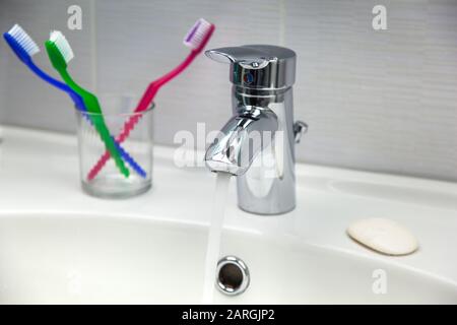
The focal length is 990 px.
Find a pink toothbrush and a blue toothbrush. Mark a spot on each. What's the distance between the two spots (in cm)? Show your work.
Pink toothbrush: at (148, 95), depth ≈ 92.1 cm
Blue toothbrush: at (25, 57), depth ≈ 88.1 cm
Difference in the image plane ≈ 11.1 cm
Depth difference = 92.1 − 88.1 = 4.0 cm
Distance = √(difference in the image plane² + depth difference²) = √(11.1² + 4.0²) = 11.8 cm
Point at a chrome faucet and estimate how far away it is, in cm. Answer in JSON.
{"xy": [260, 128], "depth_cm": 81.2}
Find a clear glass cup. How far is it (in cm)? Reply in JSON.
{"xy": [132, 144], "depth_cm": 93.9}
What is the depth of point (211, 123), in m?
0.980
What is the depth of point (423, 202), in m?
0.925
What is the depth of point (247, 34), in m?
0.936
